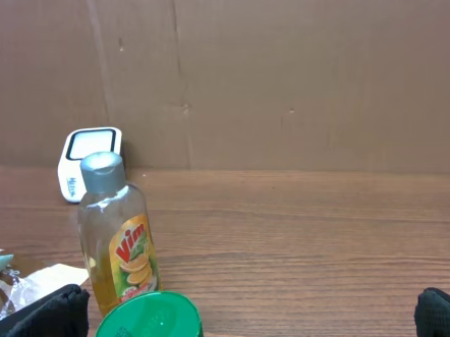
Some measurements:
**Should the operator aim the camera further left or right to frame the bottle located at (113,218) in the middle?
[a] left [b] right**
a

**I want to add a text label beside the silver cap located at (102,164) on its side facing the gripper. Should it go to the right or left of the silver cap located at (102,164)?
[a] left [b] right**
b

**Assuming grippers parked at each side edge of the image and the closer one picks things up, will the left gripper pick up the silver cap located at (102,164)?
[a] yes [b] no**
a

